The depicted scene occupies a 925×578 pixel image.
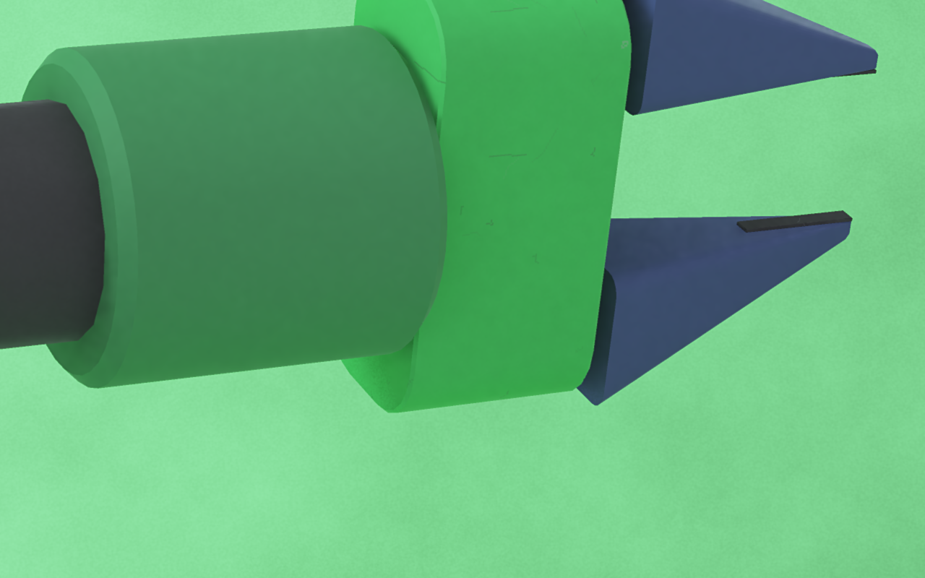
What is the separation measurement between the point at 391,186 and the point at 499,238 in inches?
1.43

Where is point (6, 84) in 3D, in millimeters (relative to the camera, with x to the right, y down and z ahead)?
(-116, -52, 911)

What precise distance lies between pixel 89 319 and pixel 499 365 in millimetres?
94

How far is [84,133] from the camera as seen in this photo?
0.698 m

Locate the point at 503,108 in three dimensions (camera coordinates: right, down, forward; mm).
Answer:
(8, -37, 722)

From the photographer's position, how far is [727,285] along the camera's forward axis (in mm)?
782

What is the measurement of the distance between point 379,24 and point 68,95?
71 mm

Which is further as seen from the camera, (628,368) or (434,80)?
(628,368)

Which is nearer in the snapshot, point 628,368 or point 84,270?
point 84,270

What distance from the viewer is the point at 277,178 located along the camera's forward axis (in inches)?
27.48

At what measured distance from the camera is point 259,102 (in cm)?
70.3

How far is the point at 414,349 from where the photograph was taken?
0.739 meters

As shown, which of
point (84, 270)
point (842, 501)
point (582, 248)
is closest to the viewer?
point (84, 270)

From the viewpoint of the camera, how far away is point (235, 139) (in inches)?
27.43

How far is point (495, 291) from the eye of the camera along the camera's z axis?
74.1 centimetres

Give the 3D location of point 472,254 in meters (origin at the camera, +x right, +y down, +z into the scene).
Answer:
(0.002, -0.007, 0.735)

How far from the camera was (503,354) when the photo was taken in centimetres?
74.9

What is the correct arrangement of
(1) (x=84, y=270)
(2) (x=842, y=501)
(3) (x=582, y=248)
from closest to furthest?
(1) (x=84, y=270)
(3) (x=582, y=248)
(2) (x=842, y=501)

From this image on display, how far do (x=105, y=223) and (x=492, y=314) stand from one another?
0.093 metres

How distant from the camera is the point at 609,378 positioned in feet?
2.526

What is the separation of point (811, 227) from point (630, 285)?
54 millimetres

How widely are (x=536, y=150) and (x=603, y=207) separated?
0.074ft

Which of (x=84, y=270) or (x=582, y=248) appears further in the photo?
(x=582, y=248)
